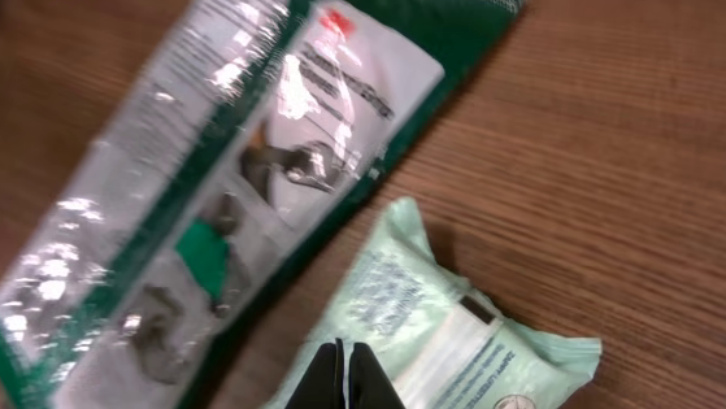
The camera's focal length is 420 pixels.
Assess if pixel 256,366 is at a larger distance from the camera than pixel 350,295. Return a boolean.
true
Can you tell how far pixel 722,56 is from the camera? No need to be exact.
~0.14 metres
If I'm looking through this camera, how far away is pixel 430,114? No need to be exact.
~0.17 metres
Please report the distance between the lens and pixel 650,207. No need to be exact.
~0.14 metres
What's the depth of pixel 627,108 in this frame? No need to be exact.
~0.15 metres
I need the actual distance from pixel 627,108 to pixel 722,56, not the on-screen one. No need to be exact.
~0.03 metres
